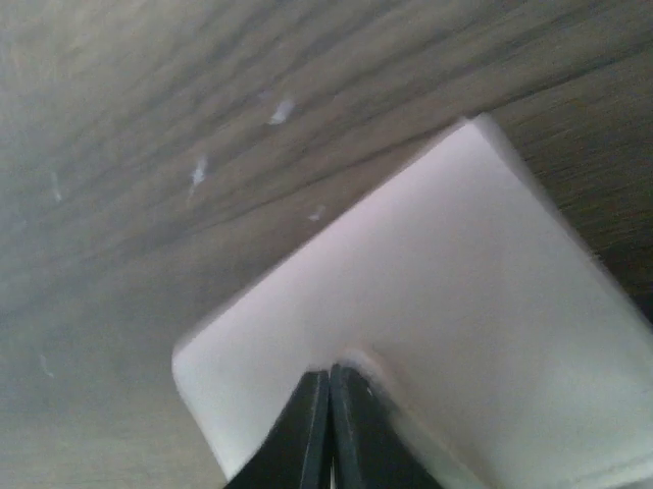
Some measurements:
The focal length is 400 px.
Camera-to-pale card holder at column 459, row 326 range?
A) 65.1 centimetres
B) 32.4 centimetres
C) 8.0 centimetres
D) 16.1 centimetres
C
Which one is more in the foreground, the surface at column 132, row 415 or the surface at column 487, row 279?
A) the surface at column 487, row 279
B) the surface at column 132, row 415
A
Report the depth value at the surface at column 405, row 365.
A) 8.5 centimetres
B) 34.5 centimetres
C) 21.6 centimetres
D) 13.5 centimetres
A
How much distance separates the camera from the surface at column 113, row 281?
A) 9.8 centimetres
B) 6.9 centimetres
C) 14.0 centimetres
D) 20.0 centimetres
C
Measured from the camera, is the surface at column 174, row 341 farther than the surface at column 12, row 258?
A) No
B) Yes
A
